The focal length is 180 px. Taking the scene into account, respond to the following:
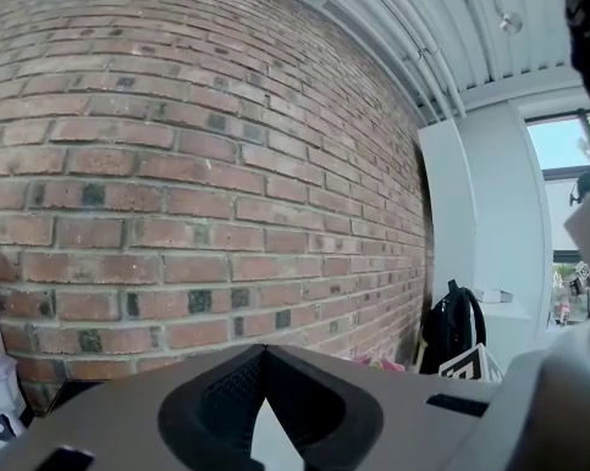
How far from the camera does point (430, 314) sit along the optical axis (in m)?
0.72

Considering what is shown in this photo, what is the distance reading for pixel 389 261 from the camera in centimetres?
72.5

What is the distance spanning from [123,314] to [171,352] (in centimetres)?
10.5

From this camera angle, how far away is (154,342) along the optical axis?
221 millimetres

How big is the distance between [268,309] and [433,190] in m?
1.25

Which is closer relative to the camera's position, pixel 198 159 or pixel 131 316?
pixel 131 316

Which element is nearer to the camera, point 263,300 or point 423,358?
point 263,300

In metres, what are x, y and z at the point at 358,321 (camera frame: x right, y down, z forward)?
(0.218, 0.282, 0.567)

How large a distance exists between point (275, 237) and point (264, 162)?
165mm

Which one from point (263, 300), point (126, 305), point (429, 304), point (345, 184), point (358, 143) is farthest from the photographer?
point (429, 304)

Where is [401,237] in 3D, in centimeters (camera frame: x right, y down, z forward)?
(50.0, 0.2, 82.5)

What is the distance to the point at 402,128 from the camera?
1.07 m

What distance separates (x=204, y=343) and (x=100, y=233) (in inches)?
10.17

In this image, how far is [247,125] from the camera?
0.37 m

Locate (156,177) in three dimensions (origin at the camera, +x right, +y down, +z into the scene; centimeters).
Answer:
(-22.6, -10.3, 25.4)

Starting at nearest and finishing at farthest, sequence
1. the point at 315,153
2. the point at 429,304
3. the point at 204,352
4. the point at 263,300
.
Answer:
the point at 204,352 < the point at 263,300 < the point at 315,153 < the point at 429,304

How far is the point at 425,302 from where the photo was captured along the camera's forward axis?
1.10m

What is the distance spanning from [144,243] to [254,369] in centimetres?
27.2

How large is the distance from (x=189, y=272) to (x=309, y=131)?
1.549 feet

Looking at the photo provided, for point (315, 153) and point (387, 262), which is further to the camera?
point (387, 262)

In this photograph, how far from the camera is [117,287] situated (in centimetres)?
20.0

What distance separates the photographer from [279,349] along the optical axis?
93 mm

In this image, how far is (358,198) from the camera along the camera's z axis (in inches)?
23.88
